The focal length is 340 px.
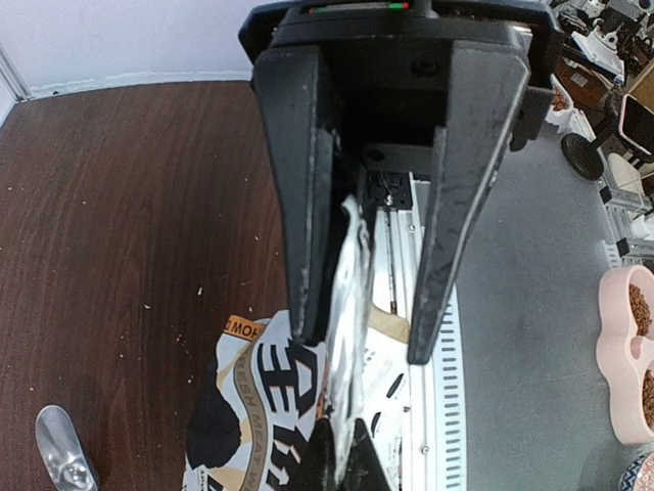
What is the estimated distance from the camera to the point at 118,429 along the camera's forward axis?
0.302 metres

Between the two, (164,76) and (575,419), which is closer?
(575,419)

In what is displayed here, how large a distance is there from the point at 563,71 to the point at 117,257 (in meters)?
2.551

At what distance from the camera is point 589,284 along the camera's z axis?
450mm

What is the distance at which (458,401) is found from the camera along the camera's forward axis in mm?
363

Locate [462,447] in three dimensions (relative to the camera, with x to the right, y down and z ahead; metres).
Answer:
(0.148, 0.224, 0.342)

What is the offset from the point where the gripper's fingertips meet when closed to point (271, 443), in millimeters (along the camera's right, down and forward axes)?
(-37, 50, 76)

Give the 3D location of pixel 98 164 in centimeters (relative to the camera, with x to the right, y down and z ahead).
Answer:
(-36.0, -13.9, 42.4)

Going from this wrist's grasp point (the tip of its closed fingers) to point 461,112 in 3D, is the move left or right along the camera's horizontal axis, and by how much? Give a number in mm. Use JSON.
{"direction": "right", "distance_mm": 28}

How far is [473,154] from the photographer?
7.2 centimetres

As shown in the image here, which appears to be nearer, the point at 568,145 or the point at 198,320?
the point at 198,320

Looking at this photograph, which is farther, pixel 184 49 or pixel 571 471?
pixel 184 49

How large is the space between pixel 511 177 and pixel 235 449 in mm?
535

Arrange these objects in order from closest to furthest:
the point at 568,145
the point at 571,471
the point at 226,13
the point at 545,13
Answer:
the point at 545,13
the point at 571,471
the point at 226,13
the point at 568,145

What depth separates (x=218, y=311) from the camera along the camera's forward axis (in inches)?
14.66

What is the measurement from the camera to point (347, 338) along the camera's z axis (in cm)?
8.4

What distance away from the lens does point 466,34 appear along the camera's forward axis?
0.072 metres

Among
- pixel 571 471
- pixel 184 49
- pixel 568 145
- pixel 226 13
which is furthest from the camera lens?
pixel 568 145

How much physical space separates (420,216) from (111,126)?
1.655ft

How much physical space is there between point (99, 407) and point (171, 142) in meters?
0.373

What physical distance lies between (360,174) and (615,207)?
2.225 ft

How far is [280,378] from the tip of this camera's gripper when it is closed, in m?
0.082

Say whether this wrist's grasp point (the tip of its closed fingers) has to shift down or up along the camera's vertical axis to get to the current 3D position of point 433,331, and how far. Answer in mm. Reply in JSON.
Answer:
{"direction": "up", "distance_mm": 35}

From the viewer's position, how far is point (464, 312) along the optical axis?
40.7 centimetres

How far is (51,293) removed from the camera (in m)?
0.345

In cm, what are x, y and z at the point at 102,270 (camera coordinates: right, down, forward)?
(-29.7, 1.9, 36.9)

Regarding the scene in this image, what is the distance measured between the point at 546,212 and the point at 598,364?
25.8cm
